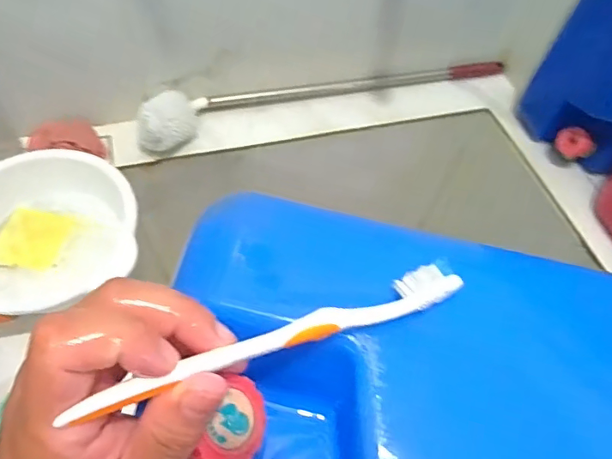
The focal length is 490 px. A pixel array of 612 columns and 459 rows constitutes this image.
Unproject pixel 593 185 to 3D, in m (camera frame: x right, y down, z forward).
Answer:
(0.412, -0.065, 0.740)

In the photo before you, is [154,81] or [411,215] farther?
[411,215]

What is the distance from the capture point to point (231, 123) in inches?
28.88

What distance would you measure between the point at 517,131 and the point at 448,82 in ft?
0.449

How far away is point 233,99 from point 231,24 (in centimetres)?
11.8

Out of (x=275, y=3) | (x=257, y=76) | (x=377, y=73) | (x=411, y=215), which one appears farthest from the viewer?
(x=411, y=215)

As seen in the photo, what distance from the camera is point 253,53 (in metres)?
0.674

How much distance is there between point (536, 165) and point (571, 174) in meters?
0.050

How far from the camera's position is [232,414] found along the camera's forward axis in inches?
8.30

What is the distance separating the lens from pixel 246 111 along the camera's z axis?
74.4cm

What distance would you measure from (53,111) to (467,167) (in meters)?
0.679

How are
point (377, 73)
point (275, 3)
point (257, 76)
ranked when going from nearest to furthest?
point (275, 3)
point (257, 76)
point (377, 73)

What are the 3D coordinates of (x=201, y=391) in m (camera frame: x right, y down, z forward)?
(-0.038, 0.059, 0.180)

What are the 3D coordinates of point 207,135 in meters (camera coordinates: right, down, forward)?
(-0.148, -0.140, 0.721)

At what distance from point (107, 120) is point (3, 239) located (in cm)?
22.6

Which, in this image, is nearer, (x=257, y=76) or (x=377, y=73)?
(x=257, y=76)

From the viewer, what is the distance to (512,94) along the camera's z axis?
82.4cm

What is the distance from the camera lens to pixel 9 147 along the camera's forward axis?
67.2 cm

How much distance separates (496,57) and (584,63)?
0.214 meters

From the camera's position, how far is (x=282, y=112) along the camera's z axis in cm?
74.8

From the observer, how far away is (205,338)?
0.628 ft

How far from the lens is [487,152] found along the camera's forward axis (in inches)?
32.76

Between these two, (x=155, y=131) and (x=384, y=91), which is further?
(x=384, y=91)
